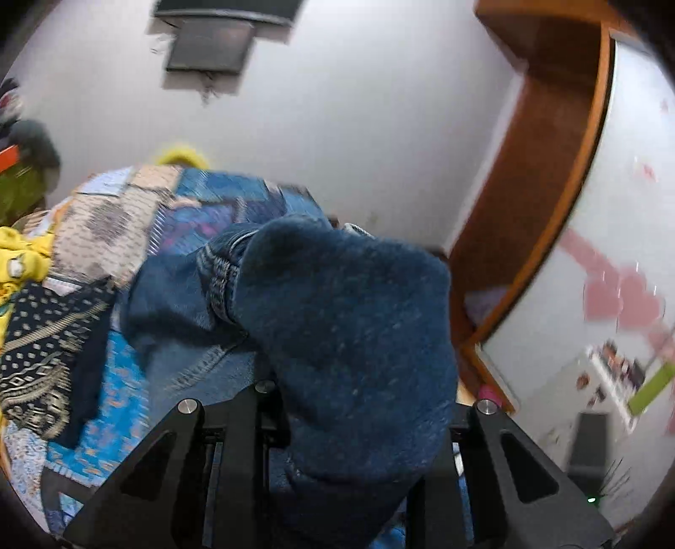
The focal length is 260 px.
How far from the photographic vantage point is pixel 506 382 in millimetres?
1001

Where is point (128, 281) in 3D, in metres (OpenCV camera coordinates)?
(-0.389, 0.016, 0.366)

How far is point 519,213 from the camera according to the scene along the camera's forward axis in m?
1.514

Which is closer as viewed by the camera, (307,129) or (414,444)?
(414,444)

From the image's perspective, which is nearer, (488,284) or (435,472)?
(435,472)

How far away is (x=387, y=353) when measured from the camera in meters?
0.061

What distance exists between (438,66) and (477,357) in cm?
174.3

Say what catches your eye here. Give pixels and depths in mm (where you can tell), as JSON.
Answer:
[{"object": "crumpled yellow fleece garment", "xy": [19, 258]}, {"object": "blue denim garment", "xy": [350, 338], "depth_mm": 63}, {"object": "stitched hem", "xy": [220, 279]}]

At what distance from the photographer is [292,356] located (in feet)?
0.224

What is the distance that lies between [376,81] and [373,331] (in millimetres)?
1549

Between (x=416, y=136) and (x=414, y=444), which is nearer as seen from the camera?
(x=414, y=444)

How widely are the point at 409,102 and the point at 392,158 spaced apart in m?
0.393

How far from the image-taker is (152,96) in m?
0.789

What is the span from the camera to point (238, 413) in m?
0.067

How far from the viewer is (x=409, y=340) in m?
0.061

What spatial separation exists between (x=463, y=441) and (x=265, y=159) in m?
1.440

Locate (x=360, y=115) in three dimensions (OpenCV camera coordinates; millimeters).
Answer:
(131, -892, 1272)

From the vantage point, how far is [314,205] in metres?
0.779
